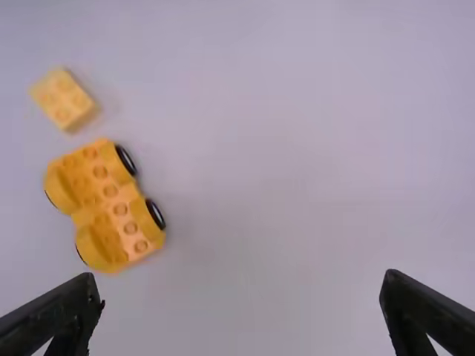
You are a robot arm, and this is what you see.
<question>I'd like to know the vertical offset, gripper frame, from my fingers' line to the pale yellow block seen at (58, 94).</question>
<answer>Up: 3.7 centimeters</answer>
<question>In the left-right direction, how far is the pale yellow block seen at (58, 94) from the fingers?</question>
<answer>Left: 13.6 centimeters</answer>
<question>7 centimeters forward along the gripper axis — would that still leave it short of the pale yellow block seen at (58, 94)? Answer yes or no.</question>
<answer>Yes</answer>
